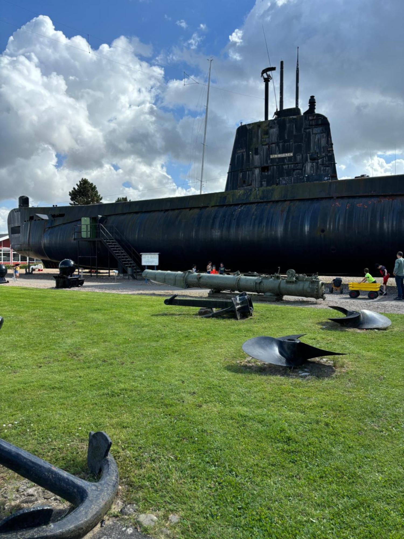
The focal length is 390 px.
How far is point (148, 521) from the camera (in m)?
2.287
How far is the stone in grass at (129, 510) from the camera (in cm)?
238.3
